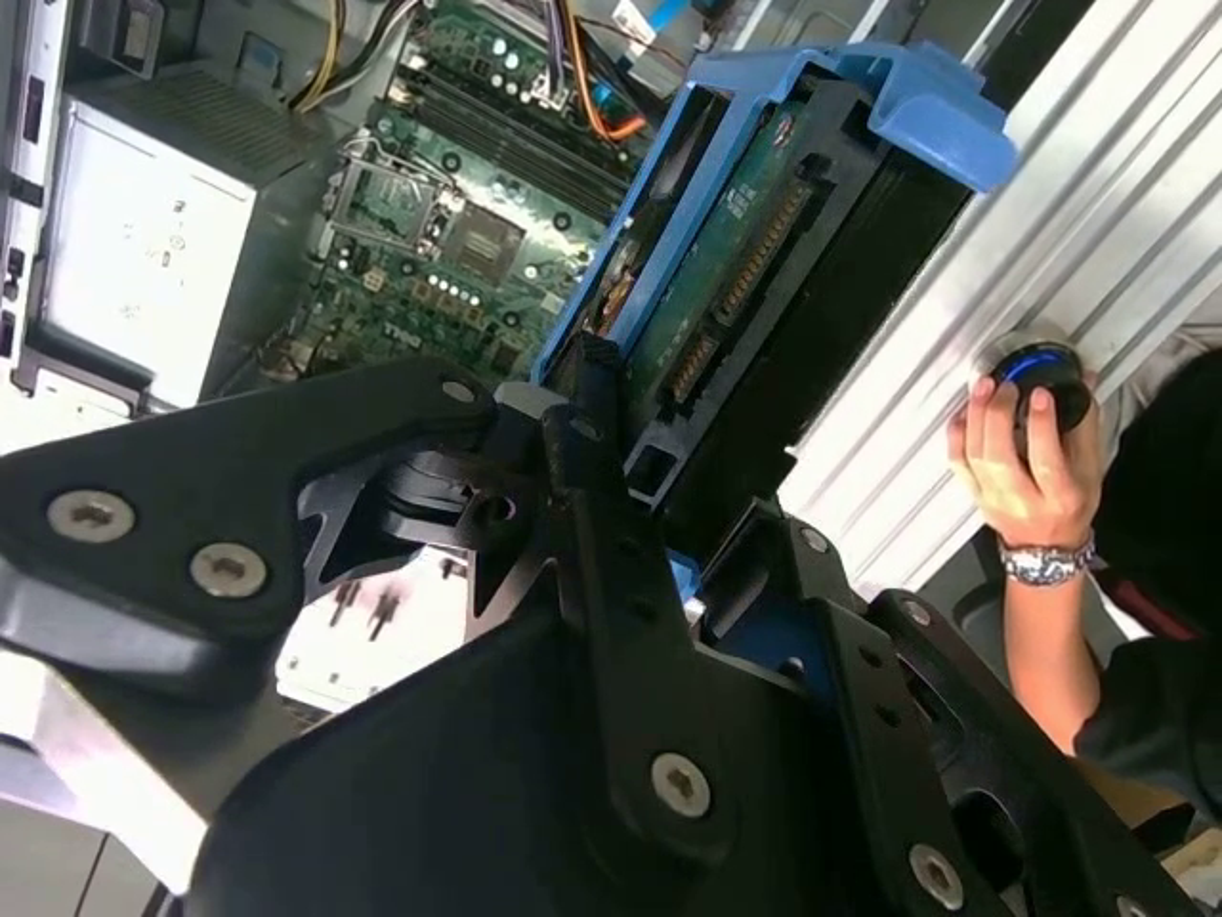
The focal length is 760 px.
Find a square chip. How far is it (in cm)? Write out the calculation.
Location: (482, 243)
Endpoints: (452, 227), (513, 259)
Size in pixels = sqrt((513 - 452)^2 + (259 - 227)^2) = 69 px
True size: about 4.2 cm
Depth = focal length * true size / size in pixels = 760 * 4.2 / 69 = 46.3 cm
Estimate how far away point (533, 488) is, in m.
0.112
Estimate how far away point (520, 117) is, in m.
0.434
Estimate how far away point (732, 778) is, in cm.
6.7
